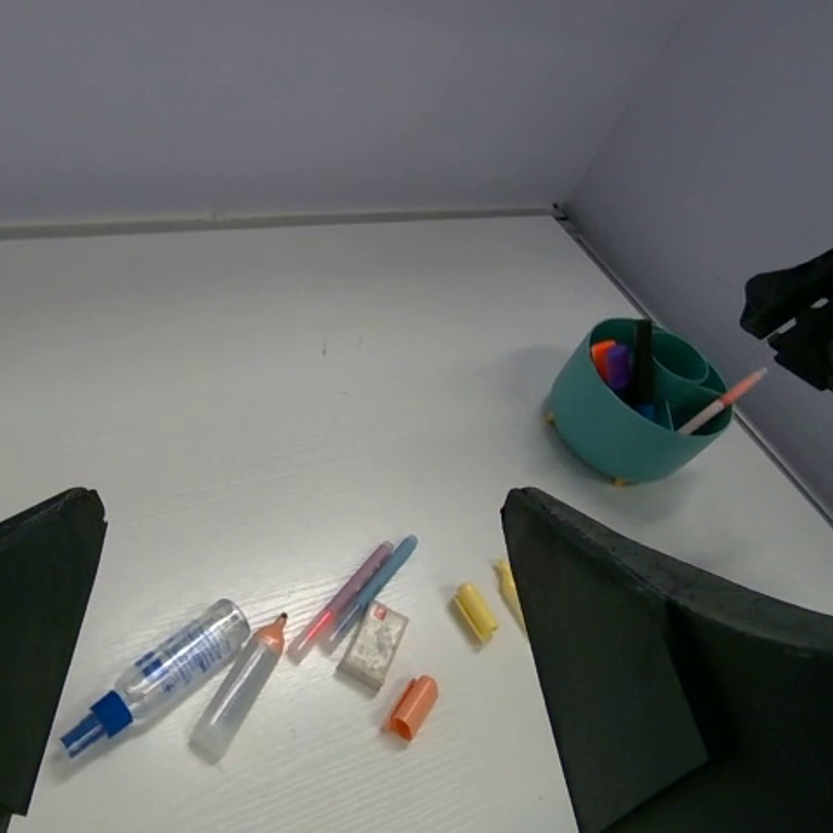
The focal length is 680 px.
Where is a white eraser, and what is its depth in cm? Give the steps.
Location: (367, 660)
Edge pixels: (359, 678), (392, 611)
Size in the image = sqrt((392 - 359)**2 + (678 - 611)**2) = 75 px
Real size ~ 5.3 cm
Distance = focal length * real size / size in the image = 680 * 5.3 / 75 = 48.1 cm
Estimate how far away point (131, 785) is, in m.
0.386
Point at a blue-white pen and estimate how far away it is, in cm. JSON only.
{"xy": [405, 547], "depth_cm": 53.1}
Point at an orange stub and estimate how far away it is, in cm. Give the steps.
Location: (417, 701)
Edge pixels: (398, 732), (430, 679)
Size in the image = sqrt((430 - 398)**2 + (732 - 679)**2) = 62 px
Real size ~ 4.0 cm
Distance = focal length * real size / size in the image = 680 * 4.0 / 62 = 43.9 cm
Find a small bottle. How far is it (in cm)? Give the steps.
Location: (196, 651)
Edge pixels: (67, 750), (243, 618)
Size in the image = sqrt((243 - 67)**2 + (750 - 618)**2) = 220 px
Real size ~ 12.5 cm
Distance = focal length * real size / size in the image = 680 * 12.5 / 220 = 38.6 cm
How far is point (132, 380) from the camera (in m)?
0.568
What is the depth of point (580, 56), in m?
0.801
